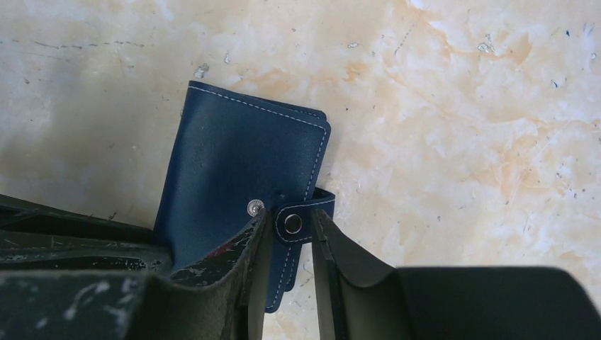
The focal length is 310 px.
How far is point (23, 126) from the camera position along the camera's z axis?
150 mm

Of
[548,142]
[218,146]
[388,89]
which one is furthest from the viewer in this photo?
[548,142]

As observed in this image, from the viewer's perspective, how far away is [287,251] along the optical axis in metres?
0.16

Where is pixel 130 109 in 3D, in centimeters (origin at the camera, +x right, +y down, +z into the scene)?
(-8.8, -3.2, 15.8)

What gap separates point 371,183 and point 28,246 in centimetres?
15.7

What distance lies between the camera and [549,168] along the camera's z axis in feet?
0.67

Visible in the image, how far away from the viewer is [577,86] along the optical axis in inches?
8.07

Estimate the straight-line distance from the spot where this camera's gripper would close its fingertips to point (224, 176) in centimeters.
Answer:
3.9

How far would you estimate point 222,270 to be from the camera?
7.6 cm

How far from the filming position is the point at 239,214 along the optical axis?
0.16 meters

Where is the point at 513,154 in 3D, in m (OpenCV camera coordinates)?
(0.140, -0.011, 0.199)

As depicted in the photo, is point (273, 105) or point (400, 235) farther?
point (400, 235)

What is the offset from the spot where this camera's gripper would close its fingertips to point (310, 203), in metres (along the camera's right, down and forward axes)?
(0.009, -0.004, 0.009)

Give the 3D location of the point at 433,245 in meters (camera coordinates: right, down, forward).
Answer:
(0.084, 0.047, 0.193)

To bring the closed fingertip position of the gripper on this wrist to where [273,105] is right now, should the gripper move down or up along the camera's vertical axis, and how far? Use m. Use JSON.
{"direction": "up", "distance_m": 0.054}

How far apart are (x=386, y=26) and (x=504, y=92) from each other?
0.09 m

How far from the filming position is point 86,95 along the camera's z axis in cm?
15.4

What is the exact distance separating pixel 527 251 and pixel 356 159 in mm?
139

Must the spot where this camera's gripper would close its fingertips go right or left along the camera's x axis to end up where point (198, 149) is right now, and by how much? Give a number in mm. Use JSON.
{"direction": "left", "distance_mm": 47}

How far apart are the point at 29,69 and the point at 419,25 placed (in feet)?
0.69

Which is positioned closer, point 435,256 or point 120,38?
point 120,38

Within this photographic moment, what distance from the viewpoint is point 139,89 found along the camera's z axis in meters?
0.16

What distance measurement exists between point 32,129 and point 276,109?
121 mm

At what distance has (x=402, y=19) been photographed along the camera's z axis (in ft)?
0.59

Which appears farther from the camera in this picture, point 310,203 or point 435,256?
point 435,256

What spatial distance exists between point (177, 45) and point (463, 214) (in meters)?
0.20

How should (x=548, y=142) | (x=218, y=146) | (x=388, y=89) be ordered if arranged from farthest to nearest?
(x=548, y=142)
(x=388, y=89)
(x=218, y=146)
